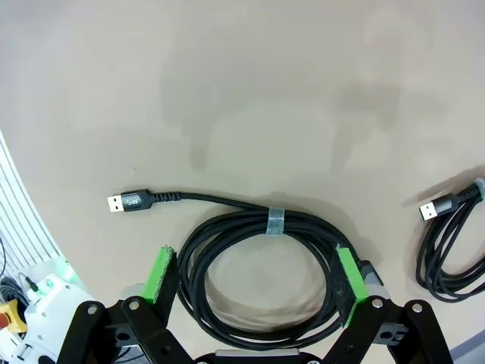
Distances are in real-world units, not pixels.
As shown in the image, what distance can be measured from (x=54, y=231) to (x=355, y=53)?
285 mm

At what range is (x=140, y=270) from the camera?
0.721ft

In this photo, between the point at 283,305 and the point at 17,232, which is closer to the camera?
the point at 283,305

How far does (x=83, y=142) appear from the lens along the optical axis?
0.591 feet

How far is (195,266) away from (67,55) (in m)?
0.186

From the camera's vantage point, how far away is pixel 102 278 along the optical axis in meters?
0.227

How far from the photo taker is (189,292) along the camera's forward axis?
0.691 ft

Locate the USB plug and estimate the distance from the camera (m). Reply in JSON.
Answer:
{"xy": [125, 203], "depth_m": 0.188}

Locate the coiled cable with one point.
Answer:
[274,222]

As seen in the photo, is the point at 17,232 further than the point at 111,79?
Yes

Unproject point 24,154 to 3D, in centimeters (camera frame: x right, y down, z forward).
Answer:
(-19.4, -2.9, 18.5)

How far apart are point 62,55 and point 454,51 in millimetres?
292

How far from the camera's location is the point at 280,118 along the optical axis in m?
0.170

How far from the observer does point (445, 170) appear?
6.93 inches

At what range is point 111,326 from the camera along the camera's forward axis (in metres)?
0.090

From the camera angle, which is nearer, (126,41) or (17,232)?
(126,41)

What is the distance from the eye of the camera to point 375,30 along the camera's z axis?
14.4 cm

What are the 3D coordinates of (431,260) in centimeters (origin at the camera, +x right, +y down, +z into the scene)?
(15.8, 6.0, 18.7)

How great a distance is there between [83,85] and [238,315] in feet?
0.755
